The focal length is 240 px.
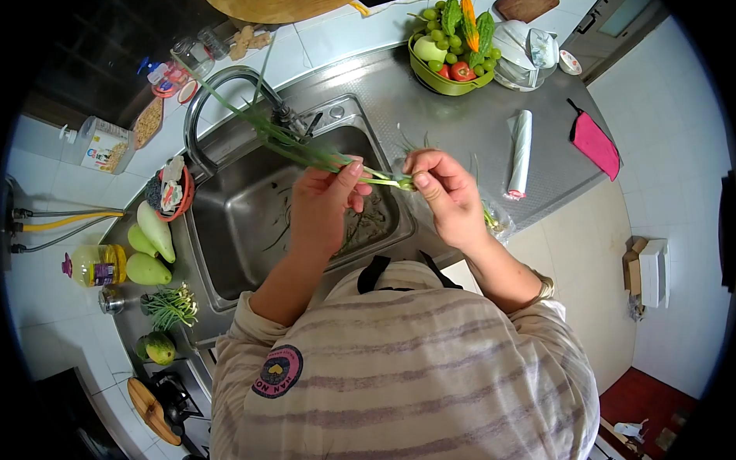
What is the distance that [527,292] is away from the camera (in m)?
0.27

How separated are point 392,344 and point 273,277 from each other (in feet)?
0.51

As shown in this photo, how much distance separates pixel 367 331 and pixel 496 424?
0.16 metres

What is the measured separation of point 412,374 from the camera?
181mm

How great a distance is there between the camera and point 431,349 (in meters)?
0.20

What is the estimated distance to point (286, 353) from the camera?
8.45 inches

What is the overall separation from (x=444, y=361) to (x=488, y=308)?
8.6 centimetres

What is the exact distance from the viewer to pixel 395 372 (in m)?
0.18

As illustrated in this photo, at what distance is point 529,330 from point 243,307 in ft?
1.22

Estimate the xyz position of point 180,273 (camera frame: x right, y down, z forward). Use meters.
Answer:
(-0.610, 0.140, 0.597)

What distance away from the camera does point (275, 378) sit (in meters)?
0.19

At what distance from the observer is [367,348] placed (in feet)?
0.69

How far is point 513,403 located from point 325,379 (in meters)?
0.17

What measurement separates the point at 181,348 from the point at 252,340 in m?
0.67

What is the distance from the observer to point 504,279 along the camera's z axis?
267 mm

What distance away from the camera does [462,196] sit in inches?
8.88

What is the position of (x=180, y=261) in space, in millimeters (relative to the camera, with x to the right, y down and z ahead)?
(-615, 101, 604)

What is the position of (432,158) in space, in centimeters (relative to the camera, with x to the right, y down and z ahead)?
(6.3, -6.9, 22.1)
